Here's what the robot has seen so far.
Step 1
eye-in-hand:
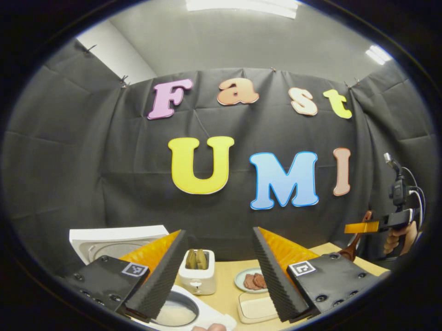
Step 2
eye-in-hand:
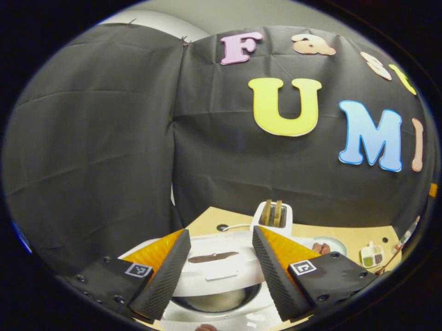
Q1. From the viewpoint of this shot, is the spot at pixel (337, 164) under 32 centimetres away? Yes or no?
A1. no

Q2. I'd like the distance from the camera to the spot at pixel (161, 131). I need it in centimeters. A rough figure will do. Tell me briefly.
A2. Around 82 centimetres.

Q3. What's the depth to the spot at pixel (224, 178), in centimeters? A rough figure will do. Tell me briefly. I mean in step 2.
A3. About 80 centimetres.

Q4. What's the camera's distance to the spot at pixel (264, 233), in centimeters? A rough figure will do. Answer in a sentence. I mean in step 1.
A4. It's 13 centimetres away.

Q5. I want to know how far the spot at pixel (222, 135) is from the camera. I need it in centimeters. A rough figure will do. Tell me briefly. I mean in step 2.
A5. 76 centimetres, roughly.

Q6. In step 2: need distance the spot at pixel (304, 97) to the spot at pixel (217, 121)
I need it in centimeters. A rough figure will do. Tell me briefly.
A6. Looks like 48 centimetres.

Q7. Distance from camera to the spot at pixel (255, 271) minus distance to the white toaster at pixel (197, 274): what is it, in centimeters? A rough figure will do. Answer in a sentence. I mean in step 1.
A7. It's 16 centimetres farther away.

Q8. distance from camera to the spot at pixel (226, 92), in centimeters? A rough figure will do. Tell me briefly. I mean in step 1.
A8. Roughly 83 centimetres from the viewpoint.

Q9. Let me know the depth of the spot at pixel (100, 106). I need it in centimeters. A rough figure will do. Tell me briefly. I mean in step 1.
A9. 71 centimetres.

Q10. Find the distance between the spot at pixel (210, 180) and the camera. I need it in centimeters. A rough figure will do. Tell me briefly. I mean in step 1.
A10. 75 centimetres, roughly.

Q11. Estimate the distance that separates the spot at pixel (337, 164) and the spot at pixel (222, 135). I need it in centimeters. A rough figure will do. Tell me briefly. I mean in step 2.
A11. Just about 59 centimetres.

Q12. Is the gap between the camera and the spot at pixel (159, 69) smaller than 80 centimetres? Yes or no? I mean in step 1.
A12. no

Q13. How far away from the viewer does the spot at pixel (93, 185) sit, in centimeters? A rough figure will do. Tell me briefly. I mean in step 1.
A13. About 65 centimetres from the camera.

